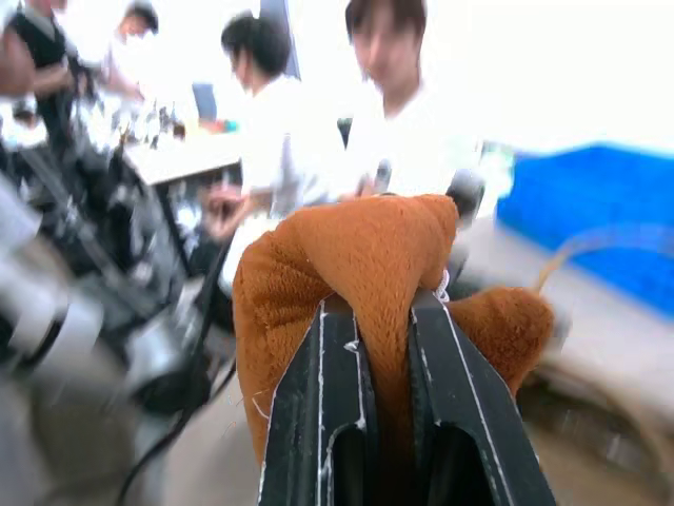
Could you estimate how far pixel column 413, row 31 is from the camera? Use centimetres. 86.1 cm.
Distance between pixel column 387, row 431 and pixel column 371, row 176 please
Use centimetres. 101.0 cm.
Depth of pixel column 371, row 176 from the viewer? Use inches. 41.2 in.
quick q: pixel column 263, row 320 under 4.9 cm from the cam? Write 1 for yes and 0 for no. 0
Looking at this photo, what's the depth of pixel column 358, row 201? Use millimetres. 103 mm.
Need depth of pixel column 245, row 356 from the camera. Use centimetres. 11.0 cm.
